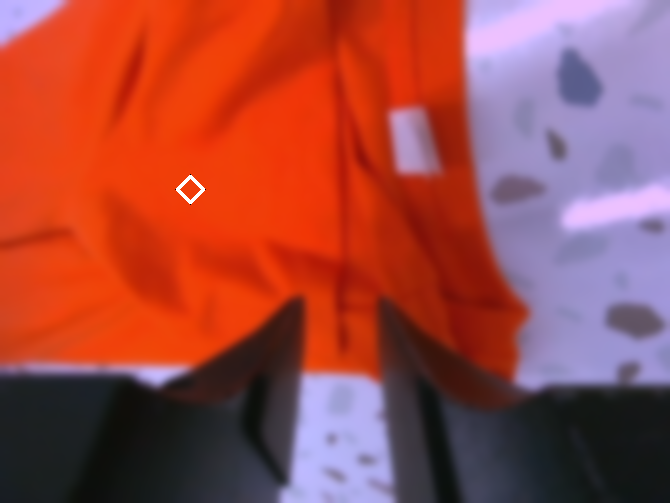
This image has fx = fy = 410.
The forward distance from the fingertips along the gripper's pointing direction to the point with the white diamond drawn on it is 8.5 cm.
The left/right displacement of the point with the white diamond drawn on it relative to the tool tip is 8.0 cm left.
